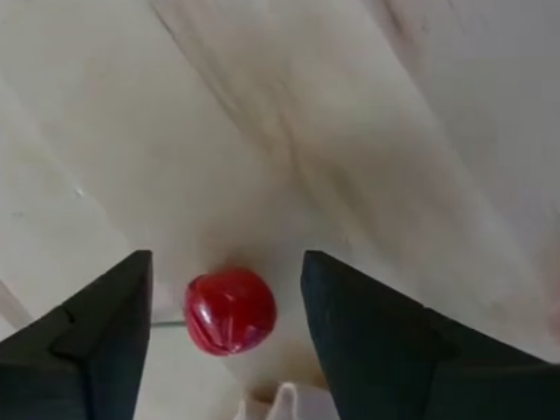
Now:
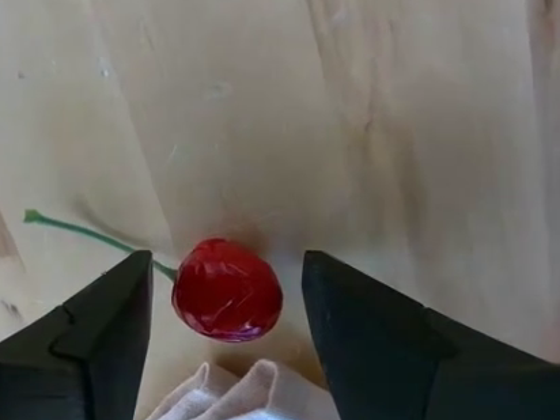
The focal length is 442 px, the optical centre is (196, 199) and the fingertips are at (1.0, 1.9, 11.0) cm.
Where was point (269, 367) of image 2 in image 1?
[289, 389]
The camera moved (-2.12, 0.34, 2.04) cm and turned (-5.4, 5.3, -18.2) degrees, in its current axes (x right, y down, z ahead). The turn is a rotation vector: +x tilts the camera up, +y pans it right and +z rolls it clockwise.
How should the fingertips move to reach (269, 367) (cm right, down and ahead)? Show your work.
Match in image 1: (289, 389)
Lens distortion: small
Without the rotation = (289, 389) rotated by (5.4, -5.3, 18.2) degrees = (191, 353)
Shift in x = 191 − 269 = -78 px
Pixels from centre = 191 − 196 = -5 px
Depth = (focal length × move right − pixels from centre × move ahead) / shift = (442 × (-2.12) − (-5) × 2.04) / (-78) = (-937.04 − (-10.2)) / (-78) = -926.84 / (-78) = 11.9 cm
Right of the camera = (x − centre x) × depth / focal length = (269 − 196) × 11.9 / 442 = 2.0 cm
Down from the camera = (y − centre y) × depth / focal length = (367 − 199) × 11.9 / 442 = 4.5 cm
From the fingertips = (right, down, depth) − fingertips = (2.0, 4.5, 11.9) − (1.0, 1.9, 11.0) = (1.0, 2.6, 0.9) cm
Is that point where the fingertips would close? no
